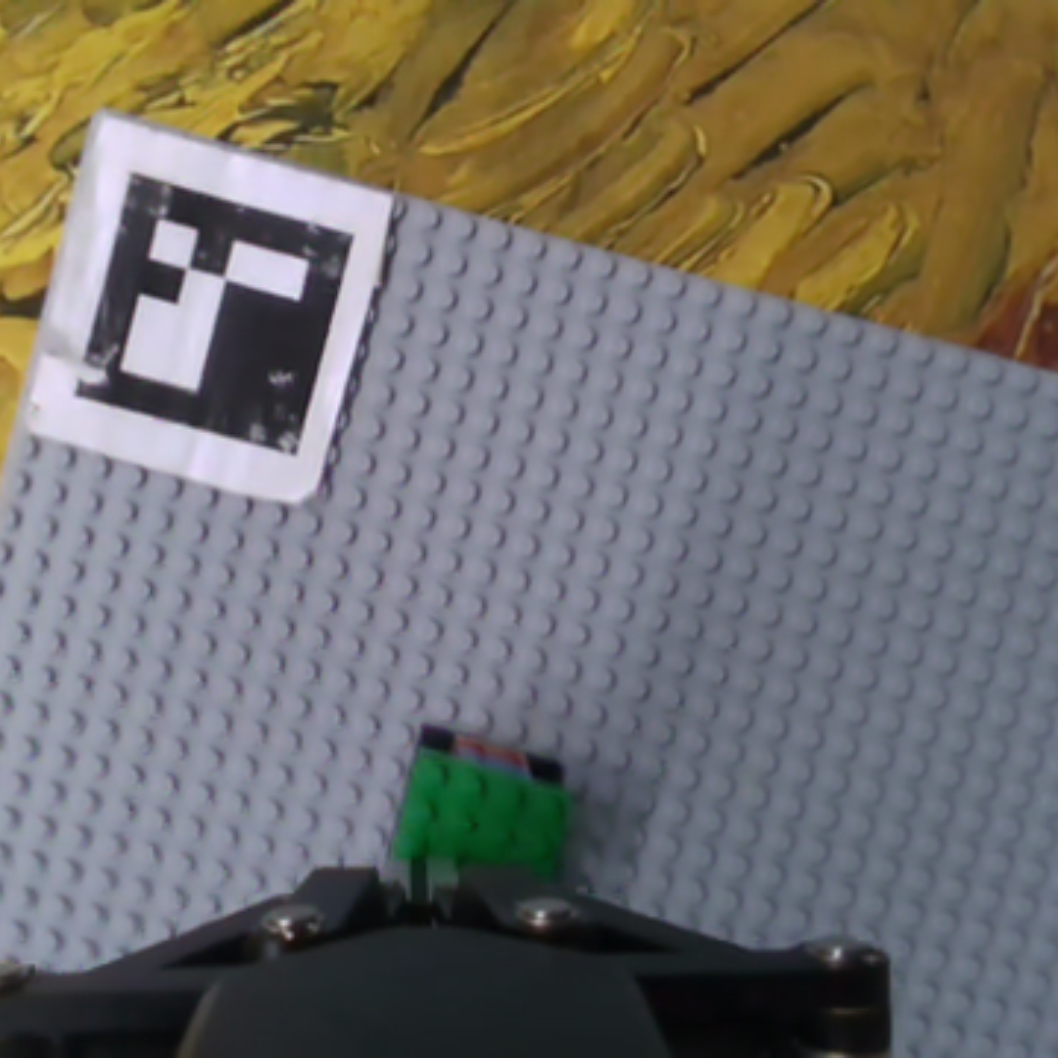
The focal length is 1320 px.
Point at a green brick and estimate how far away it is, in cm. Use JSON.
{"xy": [480, 815], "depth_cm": 27.0}
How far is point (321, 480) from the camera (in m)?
0.292
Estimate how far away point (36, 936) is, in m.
0.294
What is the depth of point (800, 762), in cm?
29.4
